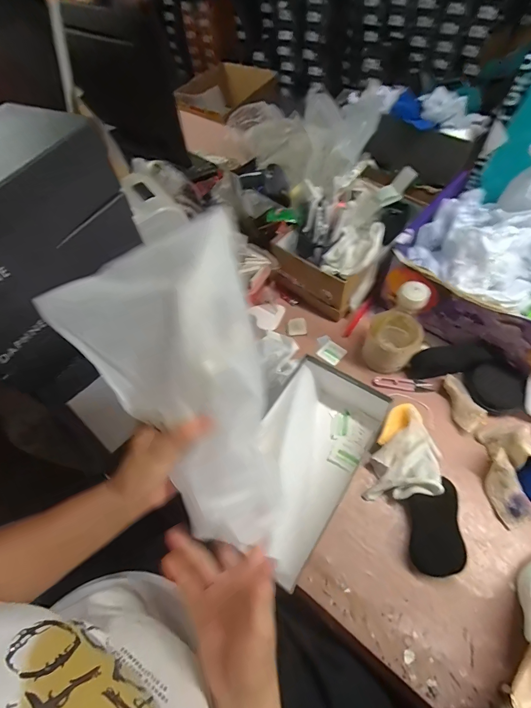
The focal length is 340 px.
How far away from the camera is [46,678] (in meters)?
0.216

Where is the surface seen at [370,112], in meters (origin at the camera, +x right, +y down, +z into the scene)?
(0.216, -0.495, 0.704)

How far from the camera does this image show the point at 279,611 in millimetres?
479

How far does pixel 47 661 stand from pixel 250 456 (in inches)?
7.89

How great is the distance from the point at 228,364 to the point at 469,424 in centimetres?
44.5

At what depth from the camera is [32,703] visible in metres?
0.202

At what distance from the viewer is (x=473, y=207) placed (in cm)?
61.8

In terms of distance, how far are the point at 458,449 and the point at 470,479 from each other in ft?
0.158

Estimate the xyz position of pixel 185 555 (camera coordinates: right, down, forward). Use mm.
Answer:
(-80, 204, 347)

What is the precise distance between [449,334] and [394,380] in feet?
0.442

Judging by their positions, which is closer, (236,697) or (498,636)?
(236,697)

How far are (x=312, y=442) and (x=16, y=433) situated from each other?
913mm

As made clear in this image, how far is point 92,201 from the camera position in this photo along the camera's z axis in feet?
1.531

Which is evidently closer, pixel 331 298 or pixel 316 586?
pixel 316 586

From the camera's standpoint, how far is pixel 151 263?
31.6 centimetres

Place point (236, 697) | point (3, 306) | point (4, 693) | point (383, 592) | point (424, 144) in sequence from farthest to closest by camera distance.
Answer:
point (424, 144) > point (383, 592) > point (3, 306) > point (236, 697) > point (4, 693)

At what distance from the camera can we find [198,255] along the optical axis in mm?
326

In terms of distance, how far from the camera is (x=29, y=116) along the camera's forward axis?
0.441 m

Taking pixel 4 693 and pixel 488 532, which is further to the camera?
pixel 488 532

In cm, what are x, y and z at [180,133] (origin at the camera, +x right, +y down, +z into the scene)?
(-22.9, -59.1, 92.2)

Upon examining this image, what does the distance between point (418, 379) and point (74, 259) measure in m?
0.595

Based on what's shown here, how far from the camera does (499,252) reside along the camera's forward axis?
1.848 feet

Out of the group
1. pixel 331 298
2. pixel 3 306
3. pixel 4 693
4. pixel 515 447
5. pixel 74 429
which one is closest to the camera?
pixel 4 693
